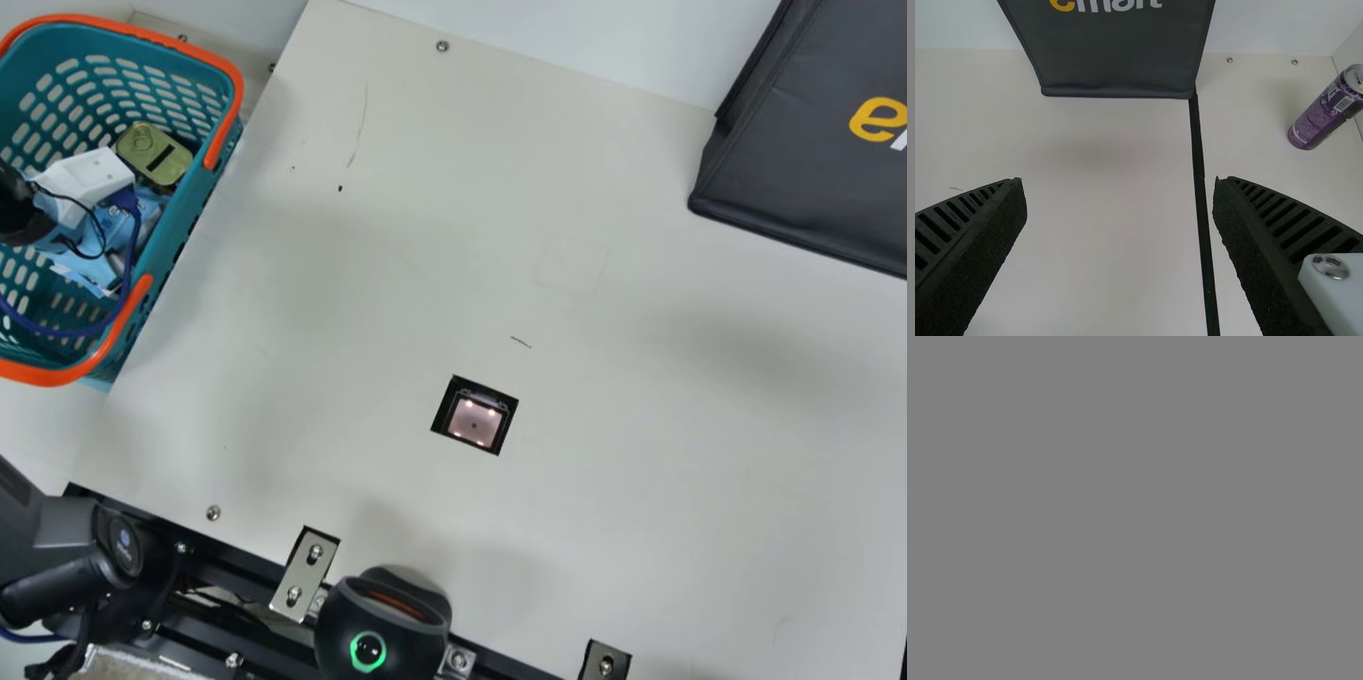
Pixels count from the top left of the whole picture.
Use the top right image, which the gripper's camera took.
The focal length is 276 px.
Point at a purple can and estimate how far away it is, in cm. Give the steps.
Position in the image: (1321, 115)
Opposite edges: (1318, 96), (1345, 120)
Span in pixels = sqrt((1345 - 1318)**2 + (120 - 96)**2) = 36 px
True span ~ 5.3 cm
Depth = focal length * true span / span in pixels = 276 * 5.3 / 36 = 40.6 cm
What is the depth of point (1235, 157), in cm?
48.9
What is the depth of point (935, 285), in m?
0.062
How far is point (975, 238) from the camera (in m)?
0.077
